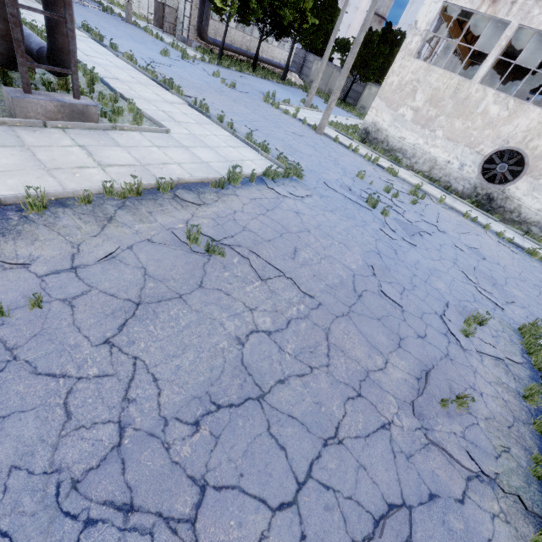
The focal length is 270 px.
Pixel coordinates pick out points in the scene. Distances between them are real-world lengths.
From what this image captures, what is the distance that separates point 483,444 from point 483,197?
1740 centimetres

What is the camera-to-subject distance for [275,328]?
445cm

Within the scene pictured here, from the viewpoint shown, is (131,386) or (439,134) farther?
(439,134)

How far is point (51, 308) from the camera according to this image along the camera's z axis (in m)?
3.44

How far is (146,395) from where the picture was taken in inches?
121

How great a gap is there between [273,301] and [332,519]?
295cm

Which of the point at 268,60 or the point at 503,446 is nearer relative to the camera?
the point at 503,446

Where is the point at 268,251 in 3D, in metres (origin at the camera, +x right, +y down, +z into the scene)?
(-0.05, -0.41, 5.89)

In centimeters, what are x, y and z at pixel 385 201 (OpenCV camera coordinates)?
(484, -294, 1142)

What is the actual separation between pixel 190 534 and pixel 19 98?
8660 millimetres

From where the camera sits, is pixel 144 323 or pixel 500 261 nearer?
pixel 144 323

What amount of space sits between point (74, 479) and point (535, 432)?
6814 mm

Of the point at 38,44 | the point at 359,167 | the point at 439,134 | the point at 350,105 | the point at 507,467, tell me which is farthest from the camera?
the point at 350,105

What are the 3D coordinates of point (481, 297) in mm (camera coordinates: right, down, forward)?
(6128, 777, 7891)

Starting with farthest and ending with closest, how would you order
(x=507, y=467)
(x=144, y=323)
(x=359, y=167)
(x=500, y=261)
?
(x=359, y=167) → (x=500, y=261) → (x=507, y=467) → (x=144, y=323)

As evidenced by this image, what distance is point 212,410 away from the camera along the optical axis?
10.5ft

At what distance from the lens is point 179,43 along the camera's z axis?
87.3 ft

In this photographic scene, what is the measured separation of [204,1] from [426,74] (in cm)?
2366

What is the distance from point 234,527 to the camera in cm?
253

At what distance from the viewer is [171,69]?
16.6 m

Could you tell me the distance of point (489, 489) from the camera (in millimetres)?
3658

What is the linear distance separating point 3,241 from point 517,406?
352 inches

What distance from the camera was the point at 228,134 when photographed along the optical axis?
1104cm
